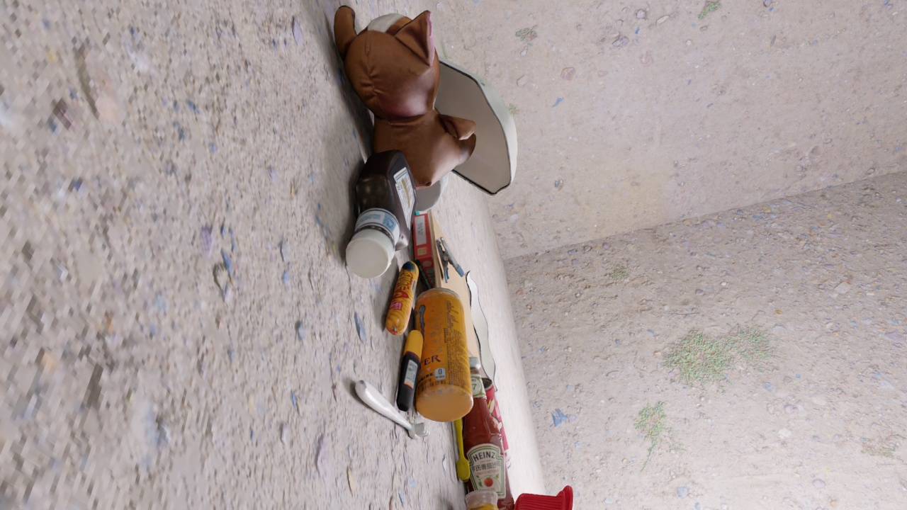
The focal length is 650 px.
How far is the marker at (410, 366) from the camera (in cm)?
62.7
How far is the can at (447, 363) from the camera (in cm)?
69.8
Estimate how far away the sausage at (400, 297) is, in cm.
66.1
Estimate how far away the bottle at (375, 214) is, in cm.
59.6
